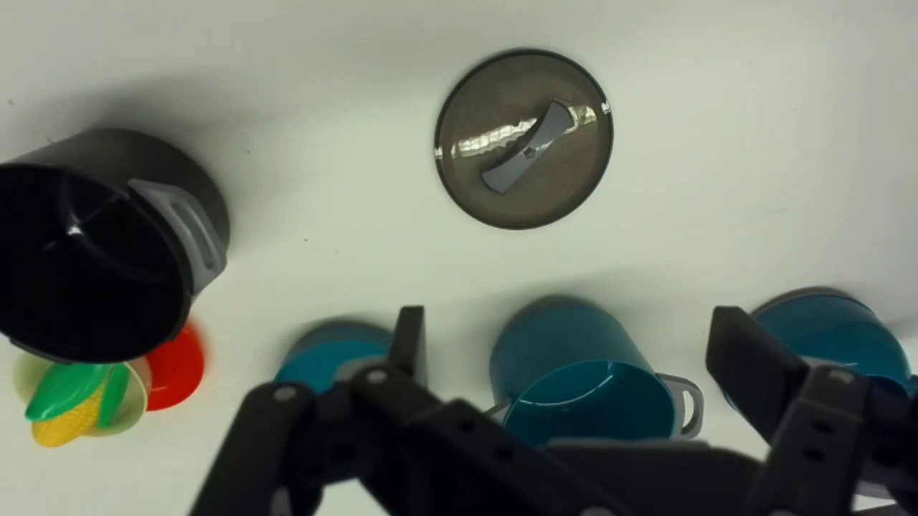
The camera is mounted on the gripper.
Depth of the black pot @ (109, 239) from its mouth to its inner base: 0.077 m
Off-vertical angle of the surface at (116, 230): 84°
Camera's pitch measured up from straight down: 27°
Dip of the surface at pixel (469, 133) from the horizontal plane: 0°
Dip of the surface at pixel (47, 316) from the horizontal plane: 79°
